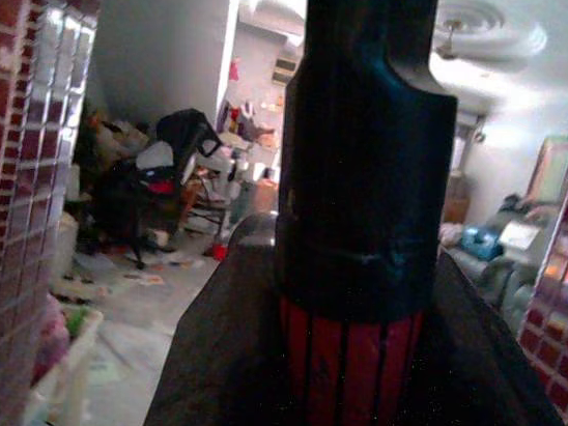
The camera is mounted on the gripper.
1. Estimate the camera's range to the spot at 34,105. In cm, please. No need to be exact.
50 centimetres
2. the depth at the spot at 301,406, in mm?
63 millimetres
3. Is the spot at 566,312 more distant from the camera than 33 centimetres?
yes
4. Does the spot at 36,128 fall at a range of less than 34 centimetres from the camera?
no
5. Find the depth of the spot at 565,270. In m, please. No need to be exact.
0.74 metres
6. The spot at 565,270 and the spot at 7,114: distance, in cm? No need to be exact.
88 centimetres
